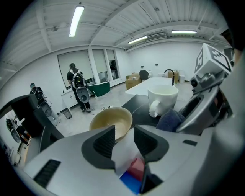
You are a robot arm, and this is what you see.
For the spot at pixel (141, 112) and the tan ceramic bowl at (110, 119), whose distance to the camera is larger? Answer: The spot at pixel (141, 112).
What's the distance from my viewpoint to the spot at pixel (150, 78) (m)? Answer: Around 1.731 m.
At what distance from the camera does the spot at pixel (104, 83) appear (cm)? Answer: 274.5 cm.
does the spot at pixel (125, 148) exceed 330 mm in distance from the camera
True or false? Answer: false
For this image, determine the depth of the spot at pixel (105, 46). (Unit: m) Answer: About 2.860 m from the camera.
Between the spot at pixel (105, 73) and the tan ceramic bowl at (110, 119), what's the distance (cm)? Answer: Looks like 401.4 cm.
